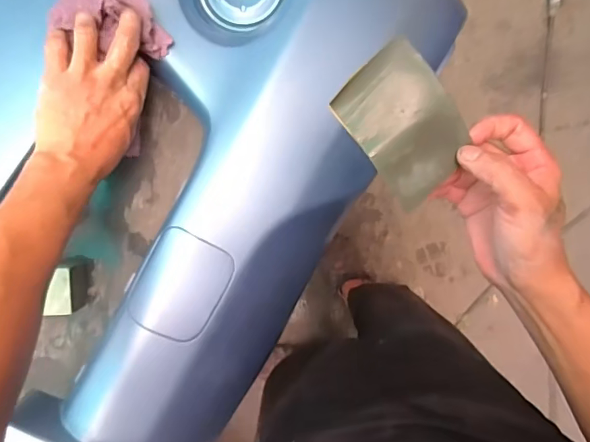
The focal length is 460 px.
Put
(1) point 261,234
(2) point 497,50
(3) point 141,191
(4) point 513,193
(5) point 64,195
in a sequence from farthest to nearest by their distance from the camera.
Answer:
(2) point 497,50 > (3) point 141,191 > (1) point 261,234 > (5) point 64,195 > (4) point 513,193

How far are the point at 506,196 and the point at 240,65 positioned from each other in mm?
275

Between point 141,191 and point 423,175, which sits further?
point 141,191

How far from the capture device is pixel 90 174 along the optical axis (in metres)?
0.419

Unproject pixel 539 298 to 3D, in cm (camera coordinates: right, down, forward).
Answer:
(18.3, 5.8, 34.7)

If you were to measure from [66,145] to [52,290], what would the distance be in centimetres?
15.5

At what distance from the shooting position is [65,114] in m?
0.411

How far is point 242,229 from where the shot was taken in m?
0.438

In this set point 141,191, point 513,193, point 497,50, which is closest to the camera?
point 513,193

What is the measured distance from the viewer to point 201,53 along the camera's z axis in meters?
0.459

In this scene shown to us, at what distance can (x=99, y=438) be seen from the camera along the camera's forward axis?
42.4cm

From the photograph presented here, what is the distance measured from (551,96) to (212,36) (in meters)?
1.127

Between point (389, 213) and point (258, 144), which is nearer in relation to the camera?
point (258, 144)

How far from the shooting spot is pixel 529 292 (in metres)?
0.348

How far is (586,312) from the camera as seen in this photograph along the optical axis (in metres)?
0.336

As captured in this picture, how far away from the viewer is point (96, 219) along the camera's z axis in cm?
50.8

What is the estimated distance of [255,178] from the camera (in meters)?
0.441

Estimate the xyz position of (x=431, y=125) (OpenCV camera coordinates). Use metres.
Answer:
(0.095, -0.067, 0.321)

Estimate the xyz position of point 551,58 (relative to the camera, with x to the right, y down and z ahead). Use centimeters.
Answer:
(69.4, -44.3, 124.4)

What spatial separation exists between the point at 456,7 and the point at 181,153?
362mm

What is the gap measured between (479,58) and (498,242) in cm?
103.5

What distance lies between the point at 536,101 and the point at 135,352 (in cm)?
123.9
